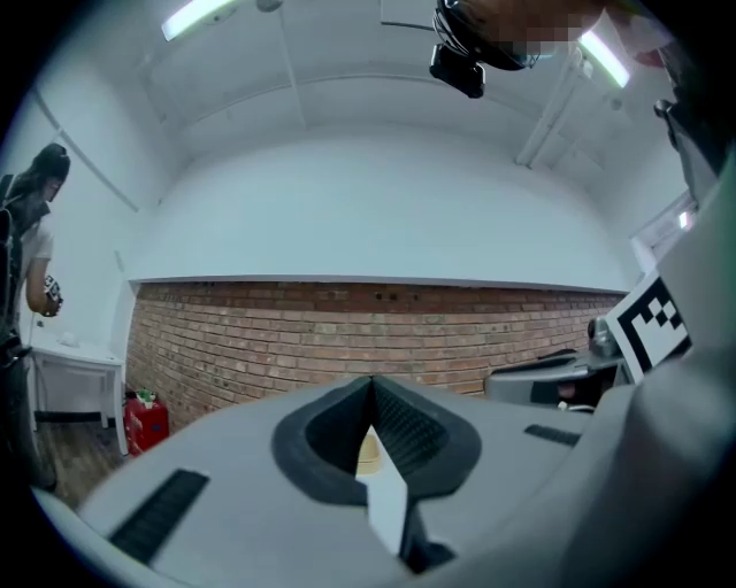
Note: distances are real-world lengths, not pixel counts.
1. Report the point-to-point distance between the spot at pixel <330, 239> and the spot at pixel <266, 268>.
~352 mm
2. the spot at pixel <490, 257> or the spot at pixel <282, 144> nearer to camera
The spot at pixel <490, 257>
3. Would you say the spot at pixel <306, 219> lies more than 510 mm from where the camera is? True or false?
True
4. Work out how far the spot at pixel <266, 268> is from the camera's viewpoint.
~783 mm
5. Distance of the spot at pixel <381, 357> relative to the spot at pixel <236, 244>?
~1009 mm
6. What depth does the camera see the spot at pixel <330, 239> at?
~828 mm
